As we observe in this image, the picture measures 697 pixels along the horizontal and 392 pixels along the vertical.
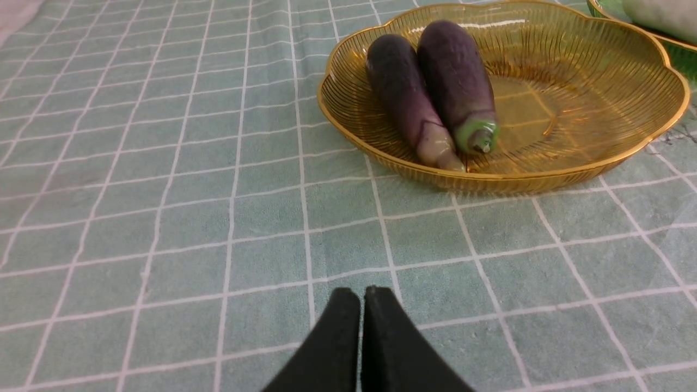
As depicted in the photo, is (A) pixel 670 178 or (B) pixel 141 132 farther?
(B) pixel 141 132

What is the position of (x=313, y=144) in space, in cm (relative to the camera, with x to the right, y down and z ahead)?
(-2.9, -4.4, 37.5)

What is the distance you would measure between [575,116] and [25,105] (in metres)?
0.479

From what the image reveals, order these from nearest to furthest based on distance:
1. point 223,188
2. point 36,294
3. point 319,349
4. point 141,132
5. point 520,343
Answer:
point 319,349, point 520,343, point 36,294, point 223,188, point 141,132

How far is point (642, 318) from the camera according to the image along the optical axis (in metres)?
0.243

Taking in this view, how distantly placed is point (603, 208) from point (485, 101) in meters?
0.100

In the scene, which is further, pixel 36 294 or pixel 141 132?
pixel 141 132

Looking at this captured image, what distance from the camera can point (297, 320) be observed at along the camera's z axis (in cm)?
26.0

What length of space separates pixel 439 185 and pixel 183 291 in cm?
16.4

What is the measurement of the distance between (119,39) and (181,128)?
225mm

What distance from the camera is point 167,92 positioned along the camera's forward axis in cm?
45.5

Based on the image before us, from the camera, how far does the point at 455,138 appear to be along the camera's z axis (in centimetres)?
32.4

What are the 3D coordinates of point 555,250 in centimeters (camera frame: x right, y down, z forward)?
(11.6, 2.7, 27.9)

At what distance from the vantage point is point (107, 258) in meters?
0.306

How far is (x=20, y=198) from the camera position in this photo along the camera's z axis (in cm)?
35.7

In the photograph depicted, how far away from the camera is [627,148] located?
30.1 centimetres

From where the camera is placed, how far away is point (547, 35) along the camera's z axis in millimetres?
425

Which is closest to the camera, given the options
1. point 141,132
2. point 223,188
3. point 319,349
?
point 319,349

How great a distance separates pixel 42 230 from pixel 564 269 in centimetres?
32.8

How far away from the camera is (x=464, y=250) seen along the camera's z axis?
285mm

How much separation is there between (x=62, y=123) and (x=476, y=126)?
0.351 m

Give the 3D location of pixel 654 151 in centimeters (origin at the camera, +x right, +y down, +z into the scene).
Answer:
(20.6, -3.4, 33.6)
